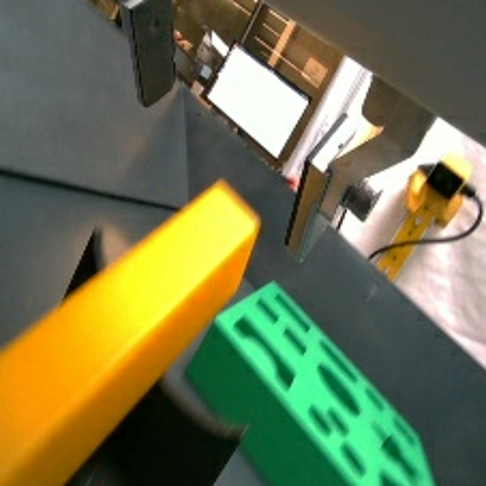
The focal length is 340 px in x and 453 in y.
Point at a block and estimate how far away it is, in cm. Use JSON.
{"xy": [26, 418], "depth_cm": 10.9}
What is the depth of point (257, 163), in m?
0.62
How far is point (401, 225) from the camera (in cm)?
57.2
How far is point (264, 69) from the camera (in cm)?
242.7
